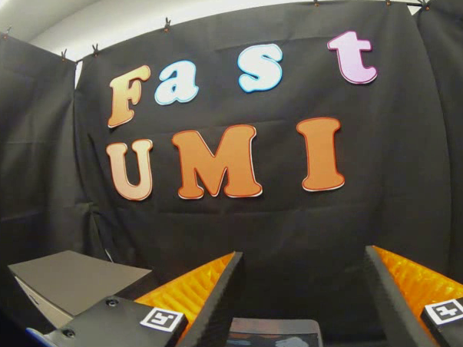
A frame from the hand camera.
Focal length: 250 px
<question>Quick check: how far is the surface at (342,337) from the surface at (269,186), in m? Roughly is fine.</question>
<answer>1.03 m.</answer>
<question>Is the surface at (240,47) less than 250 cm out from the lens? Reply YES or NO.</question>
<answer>YES.</answer>
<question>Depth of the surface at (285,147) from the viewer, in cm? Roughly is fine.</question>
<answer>101 cm.</answer>
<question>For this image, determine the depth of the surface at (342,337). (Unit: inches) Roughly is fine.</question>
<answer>38 in.</answer>
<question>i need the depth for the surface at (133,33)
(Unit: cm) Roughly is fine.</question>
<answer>142 cm.</answer>
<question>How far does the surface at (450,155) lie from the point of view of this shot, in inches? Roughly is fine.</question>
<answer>30 in.</answer>
